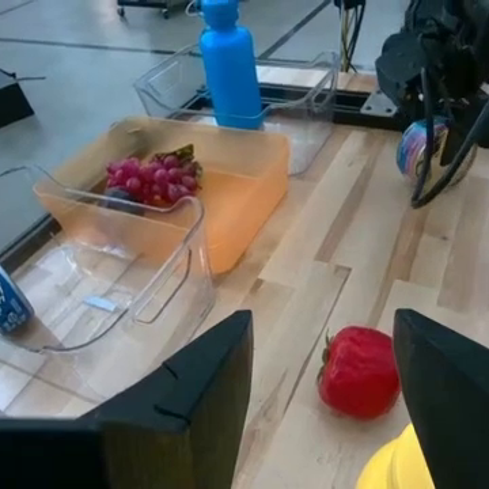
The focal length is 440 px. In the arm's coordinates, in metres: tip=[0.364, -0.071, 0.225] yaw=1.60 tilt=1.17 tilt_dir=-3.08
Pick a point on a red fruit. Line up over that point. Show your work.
Red fruit: at (359, 381)
Spot straight below the gripper: below the picture
Error right in the picture ≈ 0.026 m
Error up in the picture ≈ 0.093 m
Picture right, in the arm's axes = (cos(yaw), sin(yaw)) = (cos(1.60), sin(1.60)) = (-0.029, 1.000)
Picture up, in the arm's axes = (-sin(yaw), cos(yaw)) = (-1.000, -0.029)
Move = error right × picture right + error up × picture up = 0.026 × (-0.029, 1.000) + 0.093 × (-1.000, -0.029) = (-0.094, 0.023) m
New position = tip + move = (0.364, -0.071) + (-0.094, 0.023) = (0.270, -0.048) m
Length of the move = √((-0.094)² + 0.023²) = 0.097 m
Lined up already (within 0.02 m)? 0.097 ≥ 0.02, so no
